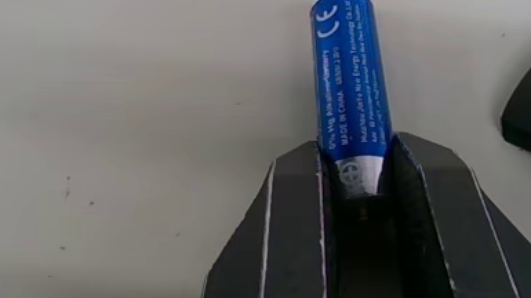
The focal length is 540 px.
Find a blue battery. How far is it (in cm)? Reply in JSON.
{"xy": [352, 98], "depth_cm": 9.9}
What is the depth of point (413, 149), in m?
0.09
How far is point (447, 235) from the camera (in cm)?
6.5
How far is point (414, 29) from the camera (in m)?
0.12
